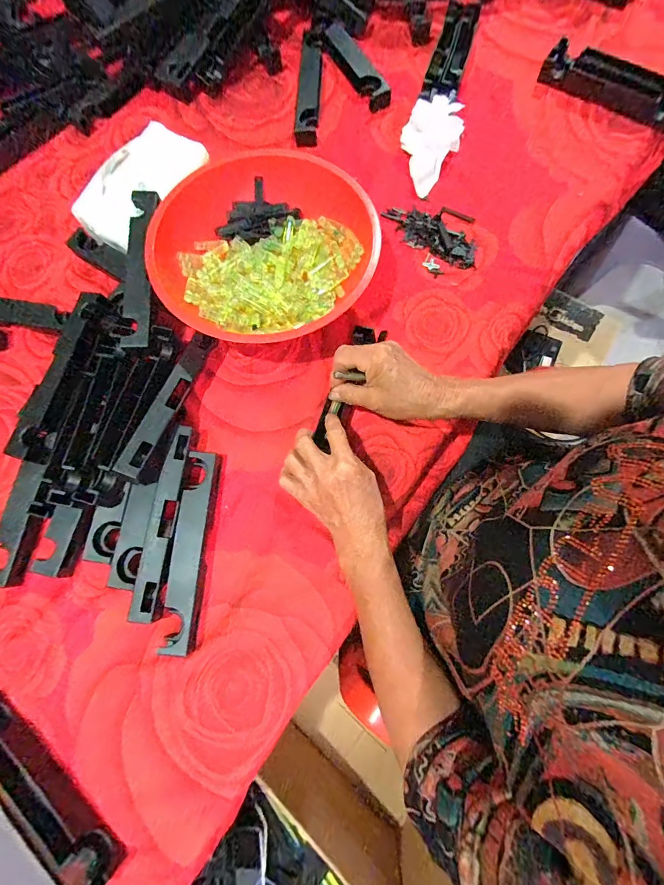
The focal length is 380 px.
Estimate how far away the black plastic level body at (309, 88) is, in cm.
55.2
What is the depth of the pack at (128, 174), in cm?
47.1
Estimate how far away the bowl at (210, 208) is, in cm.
45.3
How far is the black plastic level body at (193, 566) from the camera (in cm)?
39.0
